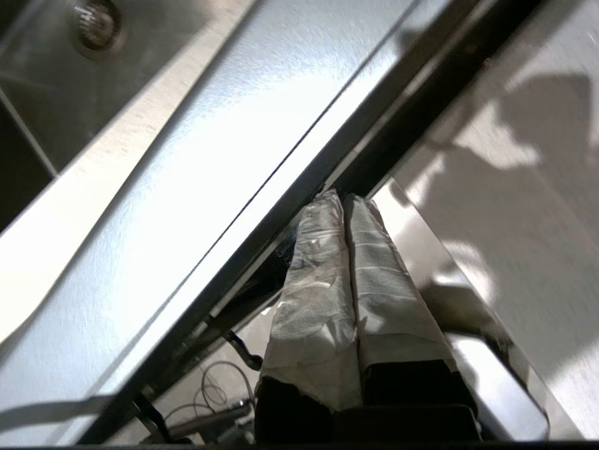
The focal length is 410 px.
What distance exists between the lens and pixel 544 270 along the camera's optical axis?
329mm

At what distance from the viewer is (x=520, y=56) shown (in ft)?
1.03

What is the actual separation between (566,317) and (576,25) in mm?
225

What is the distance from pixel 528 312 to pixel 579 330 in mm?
40

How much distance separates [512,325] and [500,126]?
166 mm

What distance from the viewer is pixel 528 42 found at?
312 mm

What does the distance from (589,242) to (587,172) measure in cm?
5.4

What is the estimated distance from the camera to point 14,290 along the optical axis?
0.51 meters

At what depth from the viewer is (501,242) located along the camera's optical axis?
33.5cm

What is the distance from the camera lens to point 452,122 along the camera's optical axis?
0.34 metres

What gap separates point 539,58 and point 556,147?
6.9 centimetres

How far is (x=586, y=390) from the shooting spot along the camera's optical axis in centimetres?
33.1

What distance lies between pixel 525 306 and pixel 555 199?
0.09 metres

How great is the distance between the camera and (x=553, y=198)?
0.32 meters

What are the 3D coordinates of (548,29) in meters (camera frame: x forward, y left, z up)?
(0.307, -0.188, 0.148)

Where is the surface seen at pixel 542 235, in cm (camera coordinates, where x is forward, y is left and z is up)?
(32.6, -19.6, -0.8)

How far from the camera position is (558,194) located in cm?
31.9

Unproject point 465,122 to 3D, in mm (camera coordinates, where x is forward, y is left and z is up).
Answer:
(331, -135, 83)
